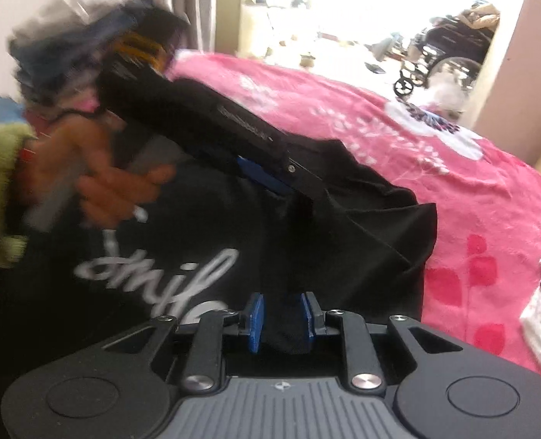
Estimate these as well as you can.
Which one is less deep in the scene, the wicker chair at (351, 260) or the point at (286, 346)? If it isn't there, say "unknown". unknown
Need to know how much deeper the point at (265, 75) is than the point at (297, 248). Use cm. around 22.6 cm
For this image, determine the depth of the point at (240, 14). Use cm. around 148.7 cm
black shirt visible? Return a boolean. true
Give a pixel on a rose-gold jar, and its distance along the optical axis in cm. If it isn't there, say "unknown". unknown
